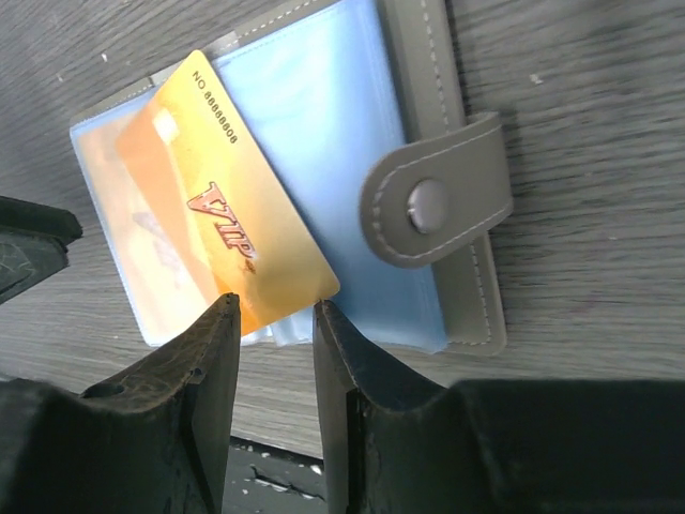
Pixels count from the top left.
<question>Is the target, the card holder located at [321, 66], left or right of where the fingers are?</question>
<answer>Hmm, right.</answer>
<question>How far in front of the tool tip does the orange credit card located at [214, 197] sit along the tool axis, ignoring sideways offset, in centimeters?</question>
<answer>2.9 centimeters along the approach axis.</answer>
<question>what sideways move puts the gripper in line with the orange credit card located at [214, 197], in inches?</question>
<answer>That's 0.8 inches to the left.</answer>
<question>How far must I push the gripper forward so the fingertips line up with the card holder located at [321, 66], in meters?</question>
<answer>0.030 meters ahead.</answer>
